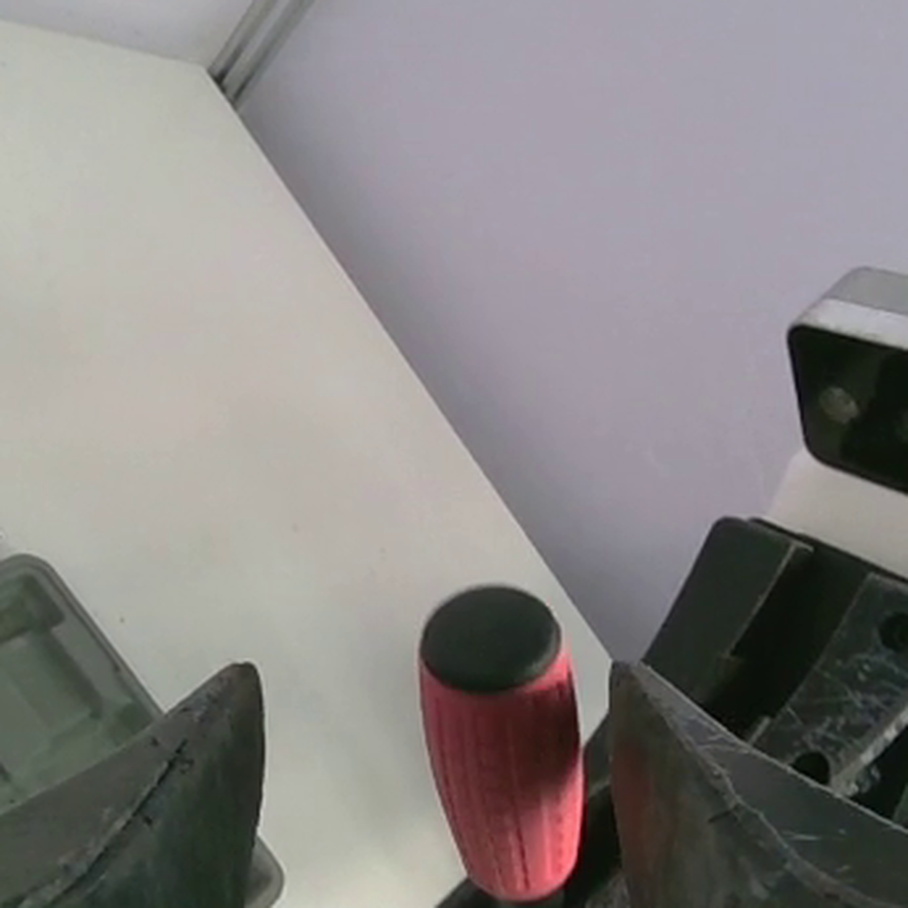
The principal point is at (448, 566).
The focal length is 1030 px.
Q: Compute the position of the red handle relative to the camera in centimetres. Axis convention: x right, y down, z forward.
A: 0.7, 2.4, 13.6
